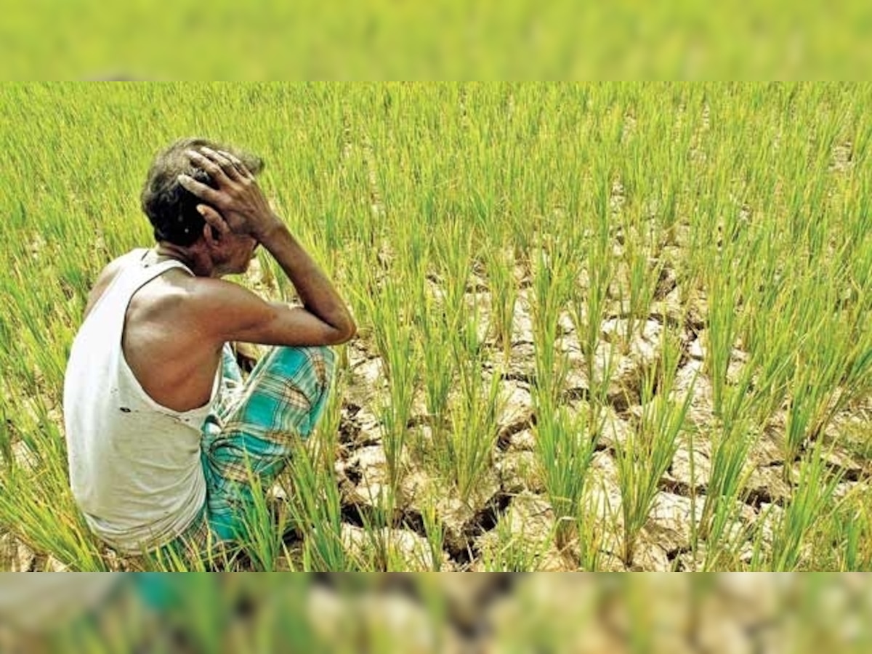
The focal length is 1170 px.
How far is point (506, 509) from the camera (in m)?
2.647
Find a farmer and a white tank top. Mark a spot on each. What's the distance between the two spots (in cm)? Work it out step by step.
Farmer: pixel (186, 365), depth ≈ 234.8 cm
White tank top: pixel (129, 430), depth ≈ 236.4 cm
Offset in the image plane ≈ 17.6 cm
Depth offset = 236.4 - 234.8 = 1.6 cm
Total distance = √(offset in the image plane² + depth offset²) = √(17.6² + 1.6²) = 17.7 cm
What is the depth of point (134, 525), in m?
2.454
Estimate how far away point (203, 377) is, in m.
2.404
